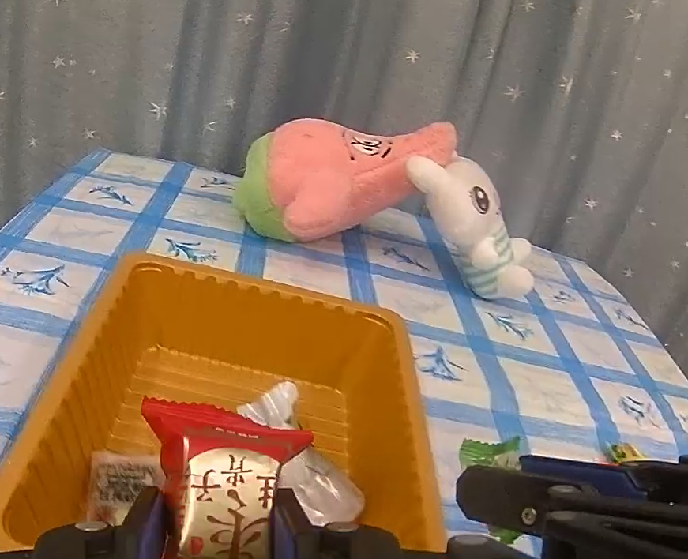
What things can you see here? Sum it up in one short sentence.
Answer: Two plush toys, a plastic tray, and some small wrapped packets are on a checked tablecloth in front of a curtain, with black gripper parts in the foreground.
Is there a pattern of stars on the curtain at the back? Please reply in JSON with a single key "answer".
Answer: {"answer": "yes"}
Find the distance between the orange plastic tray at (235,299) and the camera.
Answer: ~42.7 cm
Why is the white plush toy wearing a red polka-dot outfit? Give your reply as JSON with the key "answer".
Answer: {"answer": "It isn't wearing red polka dots; the white plush toy has pale green and white stripes on its body."}
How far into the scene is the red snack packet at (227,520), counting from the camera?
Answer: ~12.9 cm
